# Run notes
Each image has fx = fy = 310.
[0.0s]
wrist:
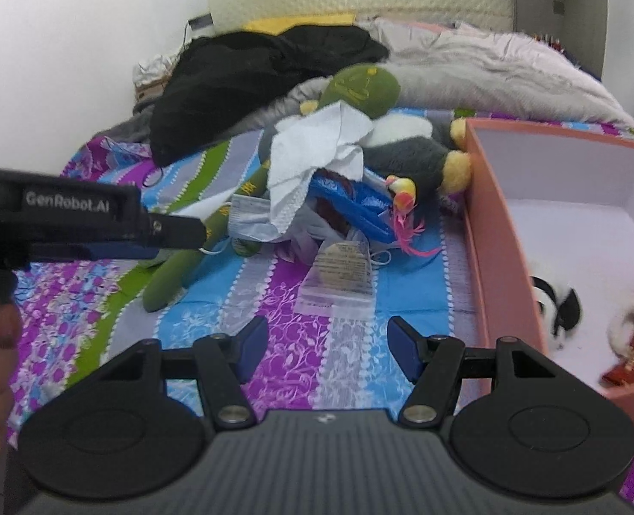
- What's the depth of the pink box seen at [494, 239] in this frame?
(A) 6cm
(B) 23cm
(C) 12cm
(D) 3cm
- (B)
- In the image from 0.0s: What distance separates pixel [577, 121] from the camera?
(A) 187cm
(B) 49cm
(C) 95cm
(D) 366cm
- (B)
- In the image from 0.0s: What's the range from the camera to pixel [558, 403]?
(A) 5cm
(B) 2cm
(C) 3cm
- (A)
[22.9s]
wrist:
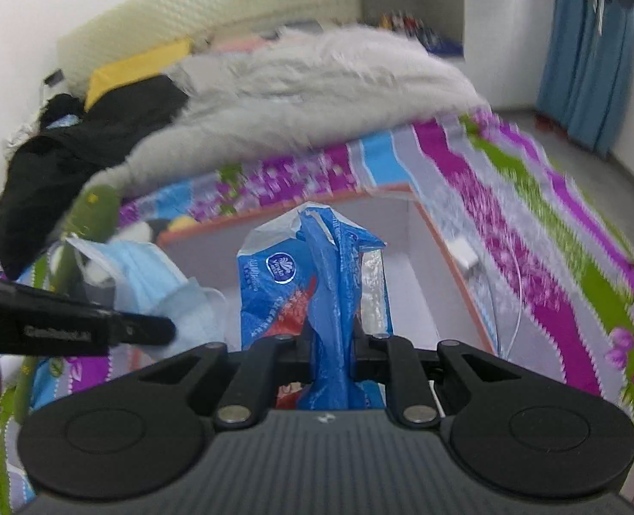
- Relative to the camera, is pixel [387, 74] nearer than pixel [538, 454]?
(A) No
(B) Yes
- (A)
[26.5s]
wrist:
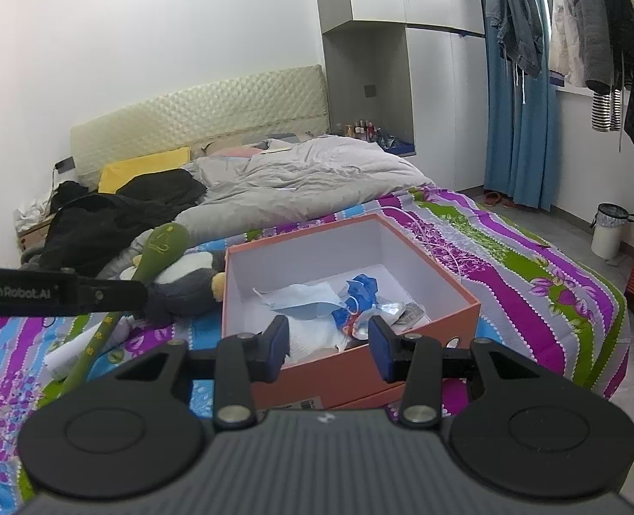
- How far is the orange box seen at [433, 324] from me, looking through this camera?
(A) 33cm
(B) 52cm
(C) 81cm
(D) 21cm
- (A)
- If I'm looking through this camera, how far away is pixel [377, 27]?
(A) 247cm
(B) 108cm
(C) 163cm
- (C)
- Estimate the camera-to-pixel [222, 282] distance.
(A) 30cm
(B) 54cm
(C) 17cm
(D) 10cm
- (B)
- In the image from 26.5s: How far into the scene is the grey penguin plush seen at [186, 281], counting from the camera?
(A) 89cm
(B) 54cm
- (B)
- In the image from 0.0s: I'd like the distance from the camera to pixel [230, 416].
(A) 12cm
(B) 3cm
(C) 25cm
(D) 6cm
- (D)
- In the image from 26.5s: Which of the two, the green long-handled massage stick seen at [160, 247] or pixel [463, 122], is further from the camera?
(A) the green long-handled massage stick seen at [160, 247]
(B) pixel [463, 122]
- (B)
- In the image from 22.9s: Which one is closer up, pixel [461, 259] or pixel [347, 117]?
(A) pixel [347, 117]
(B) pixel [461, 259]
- (B)
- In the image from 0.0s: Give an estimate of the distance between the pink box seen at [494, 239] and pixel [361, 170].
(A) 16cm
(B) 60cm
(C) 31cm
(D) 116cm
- (A)
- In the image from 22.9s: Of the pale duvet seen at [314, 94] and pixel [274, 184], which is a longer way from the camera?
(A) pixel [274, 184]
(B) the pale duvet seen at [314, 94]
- (B)
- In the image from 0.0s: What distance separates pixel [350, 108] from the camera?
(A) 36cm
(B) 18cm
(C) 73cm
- (A)
